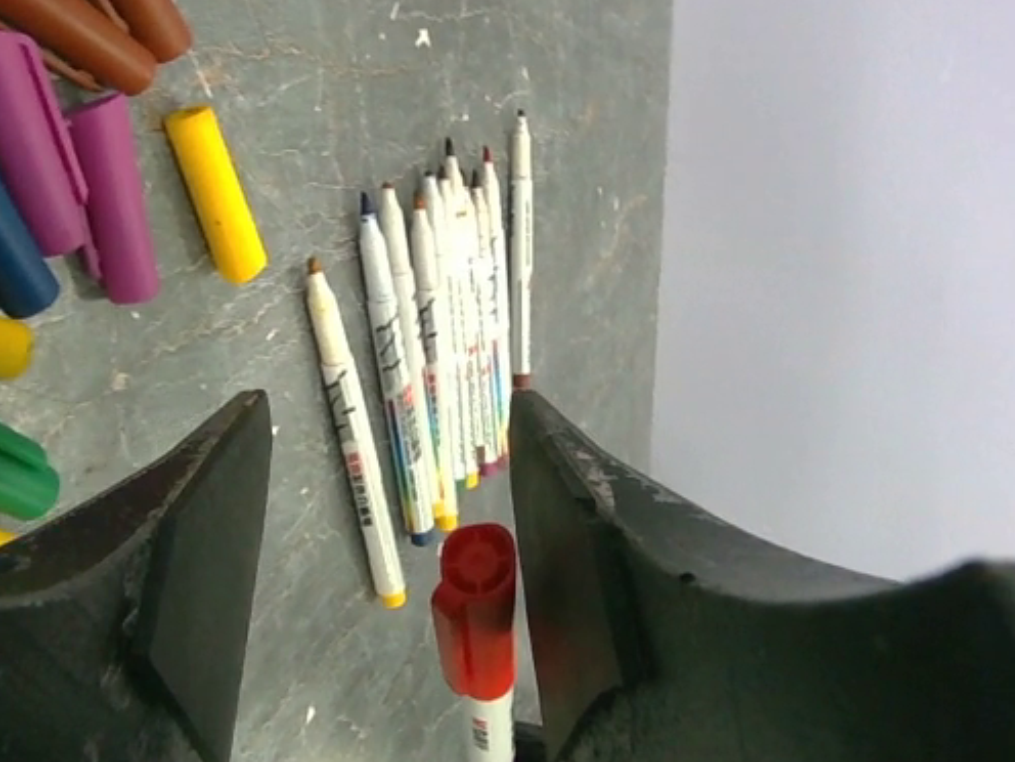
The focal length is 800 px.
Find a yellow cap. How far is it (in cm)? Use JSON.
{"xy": [197, 144], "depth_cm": 17.9}
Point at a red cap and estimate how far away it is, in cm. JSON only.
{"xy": [475, 590], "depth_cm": 11.6}
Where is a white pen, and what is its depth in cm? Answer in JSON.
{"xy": [342, 390], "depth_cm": 24.2}
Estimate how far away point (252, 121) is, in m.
0.21
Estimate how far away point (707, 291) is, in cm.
75.0
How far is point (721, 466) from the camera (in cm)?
75.4
